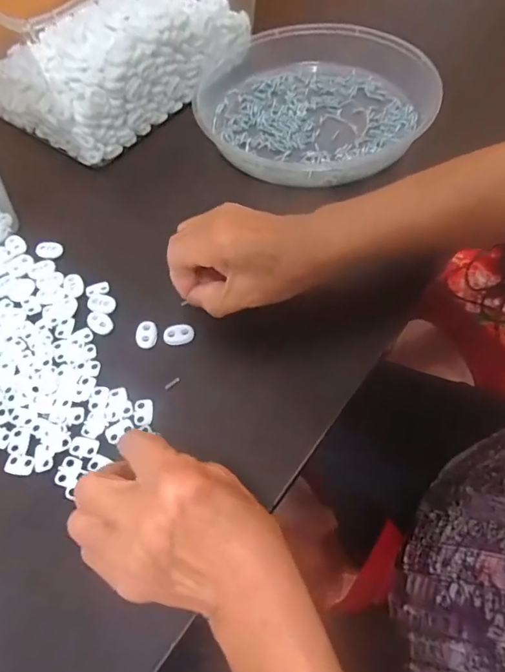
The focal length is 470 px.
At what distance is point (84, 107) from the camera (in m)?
0.41

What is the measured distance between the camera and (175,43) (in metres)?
0.45

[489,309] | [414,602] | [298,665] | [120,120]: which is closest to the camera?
[298,665]

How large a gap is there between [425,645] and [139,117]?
51.5 cm

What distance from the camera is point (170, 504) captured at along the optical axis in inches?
8.64

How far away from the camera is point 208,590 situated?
0.751ft

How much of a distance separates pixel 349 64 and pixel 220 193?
23.4cm

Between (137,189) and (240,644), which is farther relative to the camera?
(137,189)

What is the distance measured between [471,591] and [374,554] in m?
0.21

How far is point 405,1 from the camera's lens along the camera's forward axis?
2.404 ft

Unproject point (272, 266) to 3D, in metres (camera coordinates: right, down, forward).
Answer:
(0.013, -0.045, 0.304)

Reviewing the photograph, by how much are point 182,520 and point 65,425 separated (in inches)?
5.52

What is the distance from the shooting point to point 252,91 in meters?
0.52

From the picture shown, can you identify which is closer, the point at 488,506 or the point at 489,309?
the point at 488,506

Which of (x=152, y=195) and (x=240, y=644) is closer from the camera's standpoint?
(x=240, y=644)

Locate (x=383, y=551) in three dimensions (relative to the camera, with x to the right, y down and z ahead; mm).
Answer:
(141, 231, 505)

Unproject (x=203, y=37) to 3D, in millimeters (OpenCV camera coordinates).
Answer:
(-49, -300, 471)

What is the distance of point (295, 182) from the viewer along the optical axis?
1.418ft

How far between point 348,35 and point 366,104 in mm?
91

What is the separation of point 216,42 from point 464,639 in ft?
1.90

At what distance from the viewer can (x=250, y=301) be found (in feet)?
1.04

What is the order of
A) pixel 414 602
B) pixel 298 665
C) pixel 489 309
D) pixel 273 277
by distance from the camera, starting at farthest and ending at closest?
pixel 489 309 → pixel 414 602 → pixel 273 277 → pixel 298 665

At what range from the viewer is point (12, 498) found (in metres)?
0.33
